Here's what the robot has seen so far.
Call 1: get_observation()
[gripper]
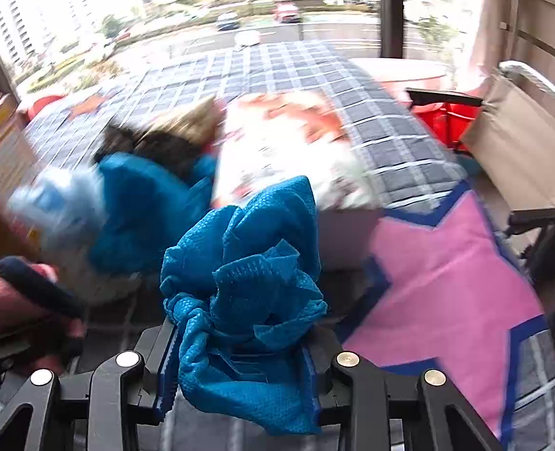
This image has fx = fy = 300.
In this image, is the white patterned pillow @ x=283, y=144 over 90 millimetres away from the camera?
yes
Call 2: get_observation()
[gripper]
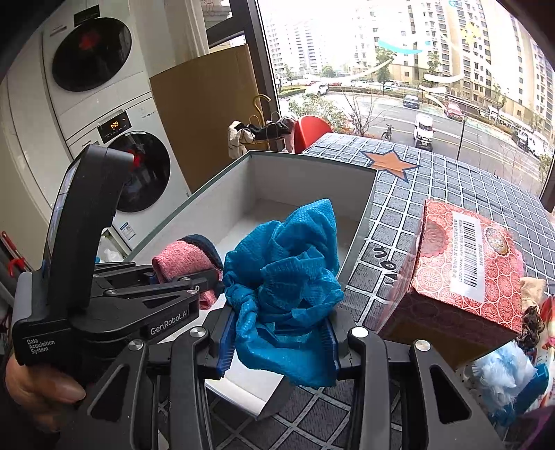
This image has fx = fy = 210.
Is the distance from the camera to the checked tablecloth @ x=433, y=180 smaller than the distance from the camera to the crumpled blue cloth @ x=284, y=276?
no
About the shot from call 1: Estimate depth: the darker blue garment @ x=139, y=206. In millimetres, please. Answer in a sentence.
The photo places the darker blue garment @ x=139, y=206 at a depth of 156 millimetres.
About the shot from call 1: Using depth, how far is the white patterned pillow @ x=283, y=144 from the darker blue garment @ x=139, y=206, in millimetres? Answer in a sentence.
distance from the white patterned pillow @ x=283, y=144 to the darker blue garment @ x=139, y=206 is roughly 98 millimetres
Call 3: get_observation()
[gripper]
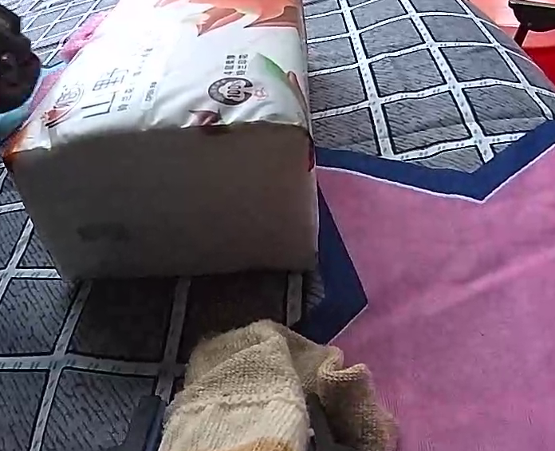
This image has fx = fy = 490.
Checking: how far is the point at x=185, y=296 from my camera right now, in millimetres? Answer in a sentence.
The distance from the camera to the point at x=185, y=296 comes out to 163 millimetres.
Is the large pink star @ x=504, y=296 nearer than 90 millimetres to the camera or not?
no
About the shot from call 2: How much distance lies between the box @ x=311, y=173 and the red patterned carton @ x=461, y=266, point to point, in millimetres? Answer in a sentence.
The actual distance between the box @ x=311, y=173 and the red patterned carton @ x=461, y=266 is close to 245 millimetres.
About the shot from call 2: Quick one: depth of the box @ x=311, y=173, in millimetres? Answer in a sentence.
The distance between the lens and the box @ x=311, y=173 is 292 millimetres.
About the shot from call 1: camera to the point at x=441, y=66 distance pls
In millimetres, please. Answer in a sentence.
The camera depth at the point at x=441, y=66 is 738 millimetres.
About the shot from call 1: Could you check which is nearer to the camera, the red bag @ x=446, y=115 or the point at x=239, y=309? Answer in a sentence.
In the comparison between the red bag @ x=446, y=115 and the point at x=239, y=309, the closer to the camera is the point at x=239, y=309.
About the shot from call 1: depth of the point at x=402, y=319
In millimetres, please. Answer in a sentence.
The estimated depth of the point at x=402, y=319 from the camera is 167 millimetres.
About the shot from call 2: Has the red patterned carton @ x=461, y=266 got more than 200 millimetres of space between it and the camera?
no
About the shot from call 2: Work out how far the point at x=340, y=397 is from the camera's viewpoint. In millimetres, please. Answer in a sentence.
Judging by eye, the point at x=340, y=397 is 152 millimetres from the camera.
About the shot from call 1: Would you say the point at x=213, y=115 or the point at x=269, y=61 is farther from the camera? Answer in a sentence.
Depth comparison of the point at x=213, y=115 and the point at x=269, y=61: the farther is the point at x=269, y=61.
